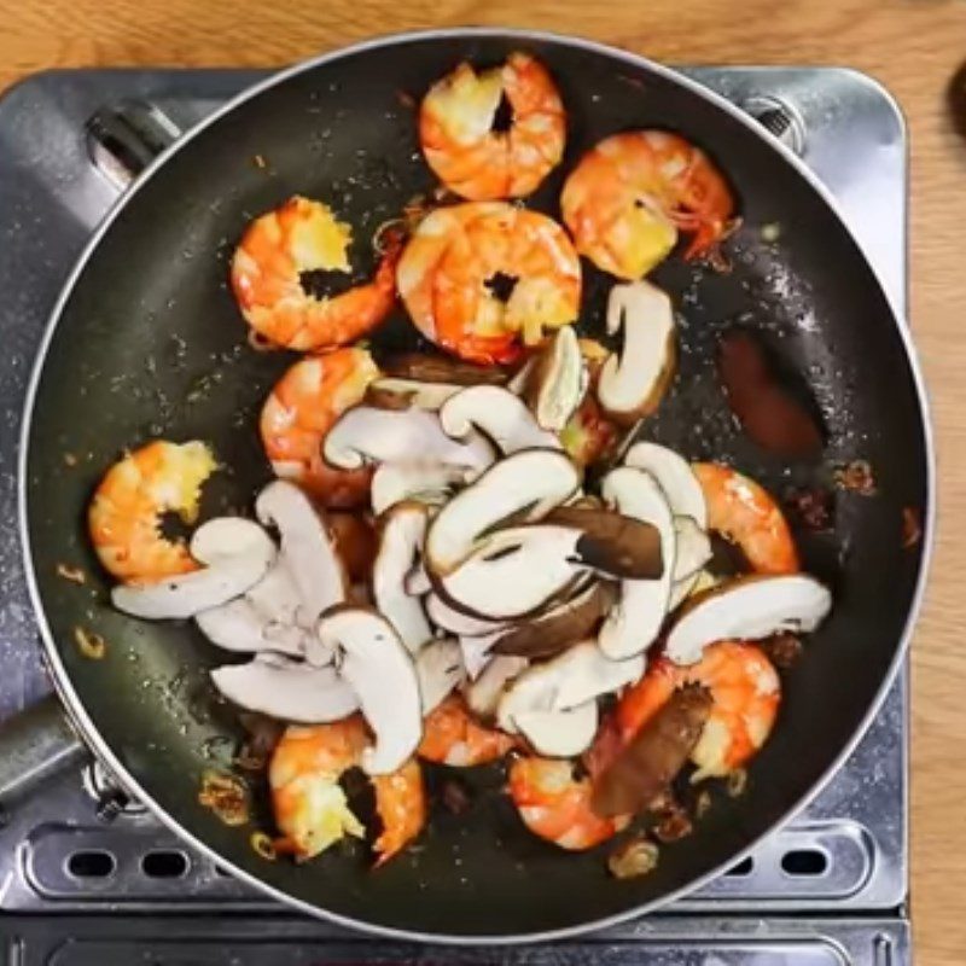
Question: If I'm looking through this camera, how far away is the cooked shrimp @ x=489, y=279?
Answer: Looks like 1.020 meters.

Question: If I'm looking through this camera, how far away is the pan rim @ x=24, y=447?
Answer: Looks like 1.007 meters.

Question: If I'm looking through this camera, how far away is the white mushroom slice @ x=639, y=594?
Answer: Looks like 1.009 meters.

Question: If I'm looking through this camera, how far away is the frying pan @ x=216, y=385?
Answer: Looks like 1.051 meters.

